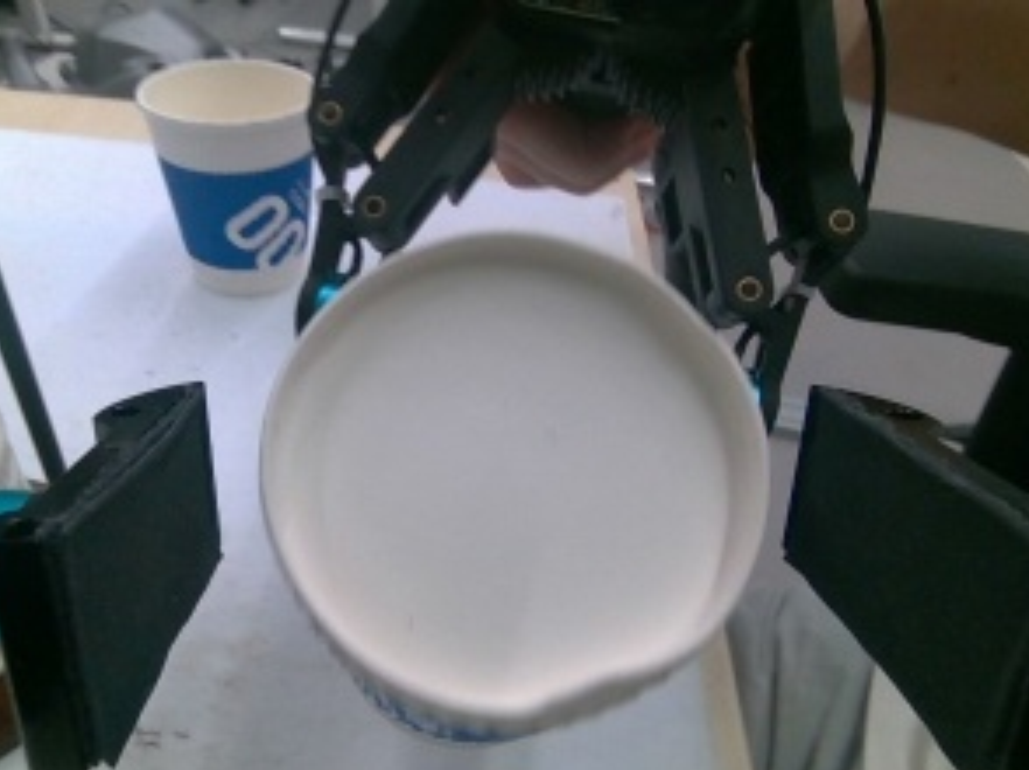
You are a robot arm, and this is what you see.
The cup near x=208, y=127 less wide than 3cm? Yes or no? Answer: no
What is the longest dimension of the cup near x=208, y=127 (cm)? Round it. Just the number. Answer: 11
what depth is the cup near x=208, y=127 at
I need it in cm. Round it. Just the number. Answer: 31
